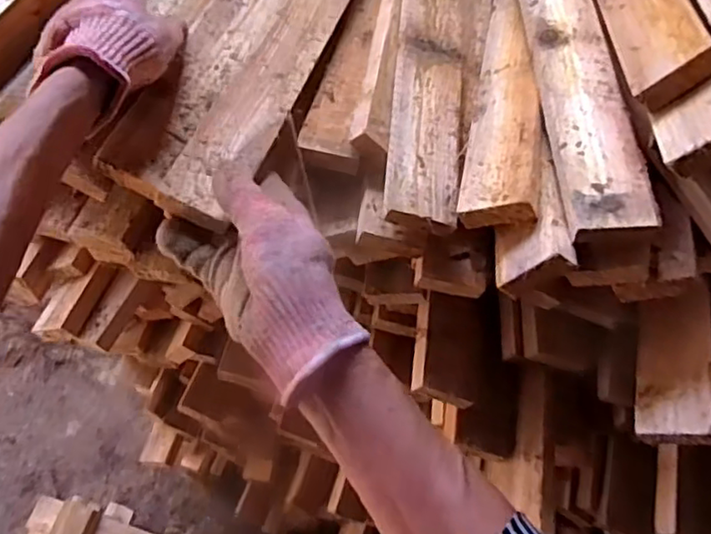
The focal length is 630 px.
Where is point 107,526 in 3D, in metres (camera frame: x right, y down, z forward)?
(-0.406, 0.418, 1.053)

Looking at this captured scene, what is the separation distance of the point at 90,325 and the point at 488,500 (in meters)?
0.41

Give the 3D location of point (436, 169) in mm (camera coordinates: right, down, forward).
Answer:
(60, -73, 467)

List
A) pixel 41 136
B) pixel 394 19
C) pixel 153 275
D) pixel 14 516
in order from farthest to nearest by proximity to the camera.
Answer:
pixel 14 516 > pixel 394 19 > pixel 153 275 > pixel 41 136

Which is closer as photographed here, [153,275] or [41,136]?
[41,136]

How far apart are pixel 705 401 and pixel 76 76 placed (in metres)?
0.45

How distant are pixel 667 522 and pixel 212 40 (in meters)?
0.52

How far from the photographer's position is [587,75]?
464 mm

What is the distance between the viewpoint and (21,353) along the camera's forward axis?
1511 millimetres

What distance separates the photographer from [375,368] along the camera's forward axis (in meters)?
0.36

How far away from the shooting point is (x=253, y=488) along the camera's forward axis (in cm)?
115.7

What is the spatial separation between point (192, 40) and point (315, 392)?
305 millimetres

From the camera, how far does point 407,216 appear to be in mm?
454

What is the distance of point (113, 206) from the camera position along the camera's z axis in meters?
0.50

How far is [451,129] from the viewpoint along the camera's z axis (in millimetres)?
488

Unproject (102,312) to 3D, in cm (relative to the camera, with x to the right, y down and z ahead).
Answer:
(-23.9, 4.1, 59.0)

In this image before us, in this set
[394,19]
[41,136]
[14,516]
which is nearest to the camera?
[41,136]

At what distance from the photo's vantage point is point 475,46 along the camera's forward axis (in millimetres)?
562

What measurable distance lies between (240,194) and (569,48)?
11.11 inches

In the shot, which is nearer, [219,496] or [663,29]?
[663,29]

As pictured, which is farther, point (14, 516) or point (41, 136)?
point (14, 516)

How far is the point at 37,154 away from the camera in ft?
1.08

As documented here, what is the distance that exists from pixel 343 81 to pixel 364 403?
296 millimetres
